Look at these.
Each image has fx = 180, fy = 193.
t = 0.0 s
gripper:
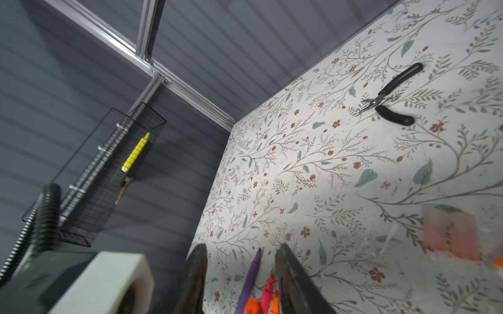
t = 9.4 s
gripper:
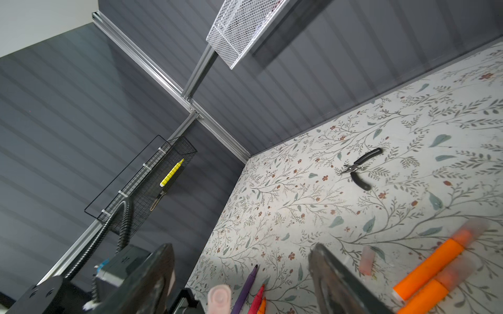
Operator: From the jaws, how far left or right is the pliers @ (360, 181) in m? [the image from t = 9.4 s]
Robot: right 0.251
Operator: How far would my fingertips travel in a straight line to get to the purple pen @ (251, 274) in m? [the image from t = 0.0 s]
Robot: 0.282
